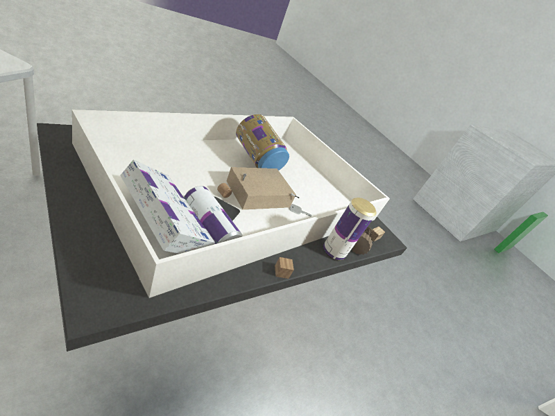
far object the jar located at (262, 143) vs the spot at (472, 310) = The spot at (472, 310).
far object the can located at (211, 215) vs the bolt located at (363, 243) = The bolt.
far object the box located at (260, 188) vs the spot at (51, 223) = The box located at (260, 188).
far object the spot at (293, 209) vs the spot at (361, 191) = The spot at (361, 191).
